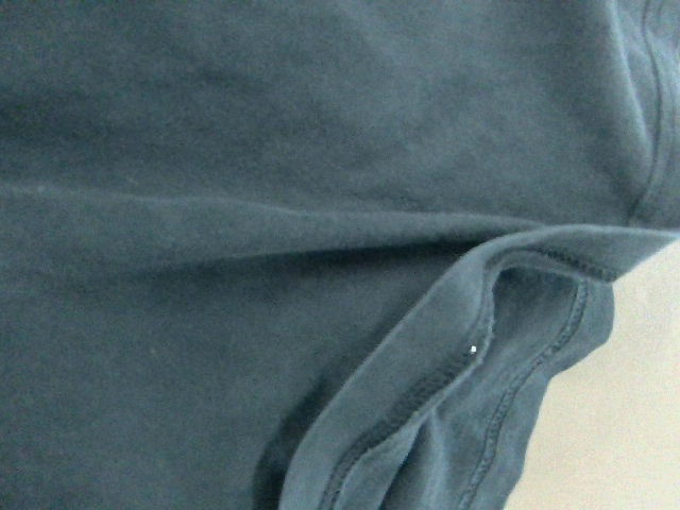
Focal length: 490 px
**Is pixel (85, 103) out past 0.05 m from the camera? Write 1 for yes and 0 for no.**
1

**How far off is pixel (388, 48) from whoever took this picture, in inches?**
5.7 in

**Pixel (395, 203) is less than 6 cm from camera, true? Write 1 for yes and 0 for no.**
0

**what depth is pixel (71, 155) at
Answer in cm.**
12.4 cm

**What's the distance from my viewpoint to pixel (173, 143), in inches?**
5.2 in

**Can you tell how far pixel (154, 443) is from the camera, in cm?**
13.6 cm

